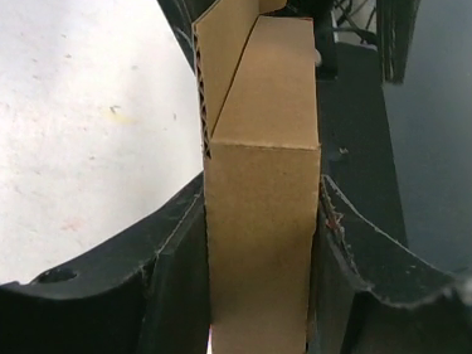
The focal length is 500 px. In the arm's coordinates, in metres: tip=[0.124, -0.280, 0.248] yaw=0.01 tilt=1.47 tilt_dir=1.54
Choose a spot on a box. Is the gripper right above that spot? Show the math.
Box: pixel (254, 59)
Spot straight below the gripper: (265, 184)
Error right in the image ≈ -0.010 m
Error up in the image ≈ 0.035 m
Image right, in the arm's axes = (cos(yaw), sin(yaw)) = (cos(0.01), sin(0.01)) = (1.000, 0.010)
Image up, in the arm's axes = (-sin(yaw), cos(yaw)) = (-0.010, 1.000)
Move = error right * image right + error up * image up = -0.010 * (1.000, 0.010) + 0.035 * (-0.010, 1.000) = (-0.010, 0.035) m
Goal = tip + move = (0.124, -0.280) + (-0.010, 0.035) = (0.114, -0.245) m
Length of the move = sqrt((-0.010)^2 + 0.035^2) = 0.036 m
Lined up (within 0.02 m)? 0.036 >= 0.02, so no
